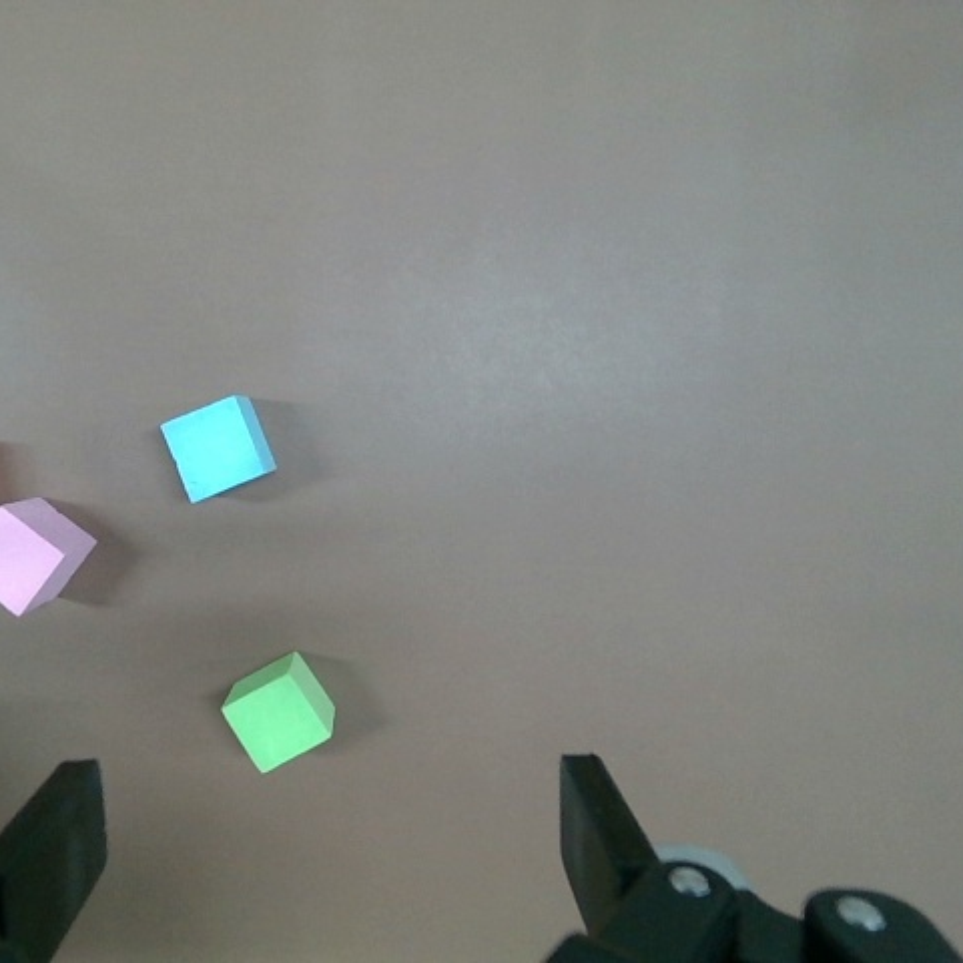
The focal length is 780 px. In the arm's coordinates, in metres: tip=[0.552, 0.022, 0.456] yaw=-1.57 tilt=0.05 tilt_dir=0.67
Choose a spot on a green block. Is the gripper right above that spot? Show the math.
Green block: at (281, 713)
Spot straight below the gripper: (384, 514)
Offset right in the image: about -0.075 m
Offset up in the image: about -0.141 m
Image right, in the arm's axes = (cos(yaw), sin(yaw)) = (cos(-1.57), sin(-1.57)) = (0.001, -1.000)
Image up, in the arm's axes = (-sin(yaw), cos(yaw)) = (1.000, 0.001)
Move = offset right * image right + offset up * image up = -0.075 * (0.001, -1.000) + (-0.141) * (1.000, 0.001) = (-0.141, 0.075) m
Goal = tip + move = (0.552, 0.022) + (-0.141, 0.075) = (0.411, 0.097) m
Length of the move = sqrt((-0.141)^2 + 0.075^2) = 0.160 m
Lined up (within 0.02 m)? 0.160 >= 0.02, so no
